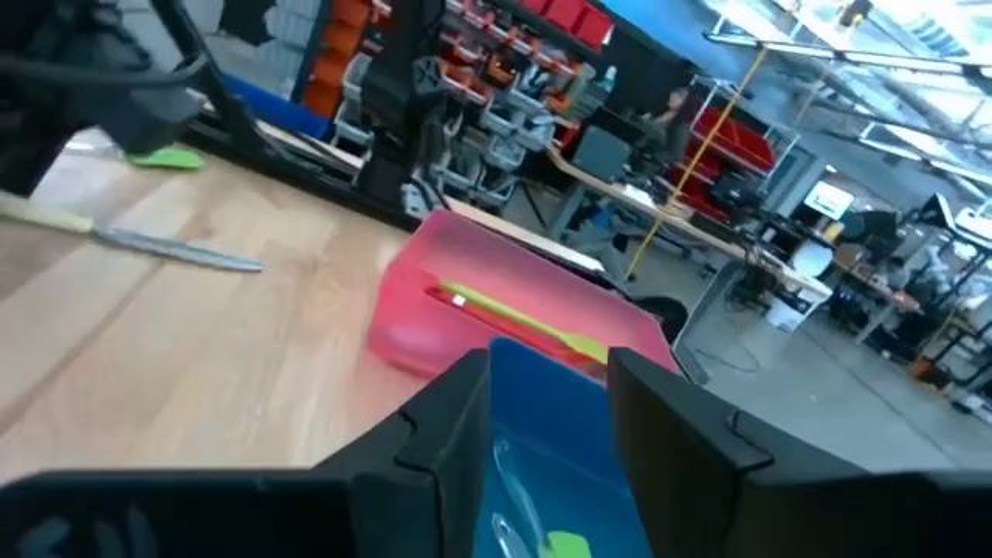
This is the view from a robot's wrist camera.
[request] Along the gripper's pointing direction, how far is the fingertip plane from the blue tray at pixel column 549, row 402?
[reply] Still 205 mm.
[request] I need the approach-axis distance from the fingertips to the pale-handled utensil at pixel column 135, row 241.
[reply] Around 233 mm to go.
[request] Is the blue tray at pixel column 549, row 402 left or right of the robot hand?
[reply] right
[request] Measure the sideways offset of the pale-handled utensil at pixel column 135, row 241 from the jaws.
[reply] 259 mm to the left, more or less.
[request] Looking through the wrist camera, do I go up or down to face the blue tray at pixel column 549, row 402 head-on?
[reply] It has to go down to point at the blue tray at pixel column 549, row 402.
